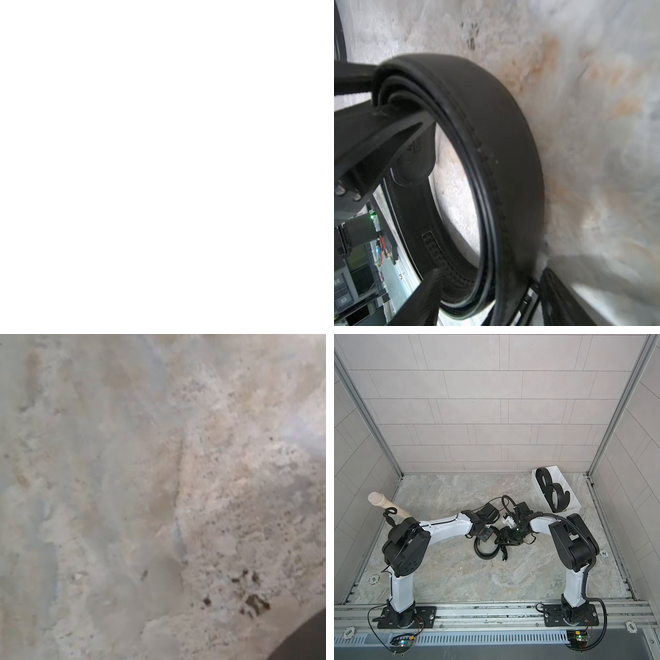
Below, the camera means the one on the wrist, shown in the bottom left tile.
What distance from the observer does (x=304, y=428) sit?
94 mm

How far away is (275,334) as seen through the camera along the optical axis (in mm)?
95

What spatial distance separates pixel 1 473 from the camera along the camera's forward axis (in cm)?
13.0

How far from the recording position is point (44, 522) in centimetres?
12.6

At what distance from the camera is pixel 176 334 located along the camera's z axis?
0.105m

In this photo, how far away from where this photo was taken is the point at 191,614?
110 mm

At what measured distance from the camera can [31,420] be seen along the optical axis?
124mm

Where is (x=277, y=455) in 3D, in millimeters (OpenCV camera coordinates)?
(26, -8, 97)

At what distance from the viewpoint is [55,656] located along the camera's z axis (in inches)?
5.07

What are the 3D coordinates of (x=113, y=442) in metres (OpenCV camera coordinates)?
(-0.011, -0.012, 0.115)

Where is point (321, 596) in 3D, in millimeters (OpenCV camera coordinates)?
(36, 21, 96)

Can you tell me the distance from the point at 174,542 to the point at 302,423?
4.0 cm

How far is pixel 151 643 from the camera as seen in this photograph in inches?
4.55
